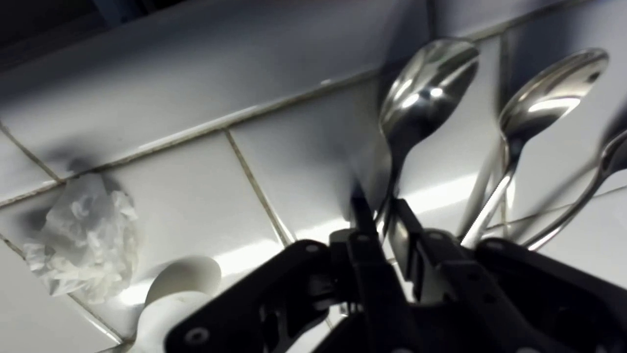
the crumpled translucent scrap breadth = 4.4 cm
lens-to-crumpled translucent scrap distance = 13.3 cm
